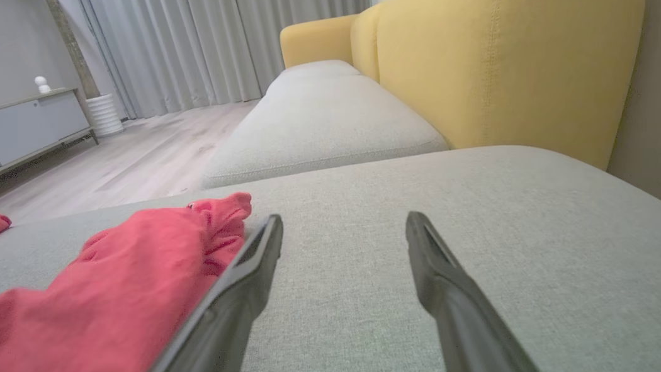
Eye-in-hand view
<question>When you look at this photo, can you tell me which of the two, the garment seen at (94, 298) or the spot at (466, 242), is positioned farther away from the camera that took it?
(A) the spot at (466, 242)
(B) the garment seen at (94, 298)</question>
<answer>(A)</answer>
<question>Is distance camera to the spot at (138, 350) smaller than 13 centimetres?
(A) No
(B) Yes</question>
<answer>(A)</answer>
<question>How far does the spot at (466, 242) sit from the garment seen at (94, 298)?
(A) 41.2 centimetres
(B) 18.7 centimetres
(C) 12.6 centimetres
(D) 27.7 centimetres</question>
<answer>(D)</answer>
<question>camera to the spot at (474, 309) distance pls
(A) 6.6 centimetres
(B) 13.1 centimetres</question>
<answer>(A)</answer>
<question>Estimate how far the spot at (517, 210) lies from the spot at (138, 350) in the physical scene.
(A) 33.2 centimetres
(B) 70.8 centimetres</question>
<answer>(A)</answer>
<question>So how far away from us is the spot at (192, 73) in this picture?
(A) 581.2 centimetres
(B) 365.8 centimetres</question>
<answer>(B)</answer>
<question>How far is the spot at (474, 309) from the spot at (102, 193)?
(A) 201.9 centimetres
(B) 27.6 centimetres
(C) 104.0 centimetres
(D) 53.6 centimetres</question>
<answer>(A)</answer>
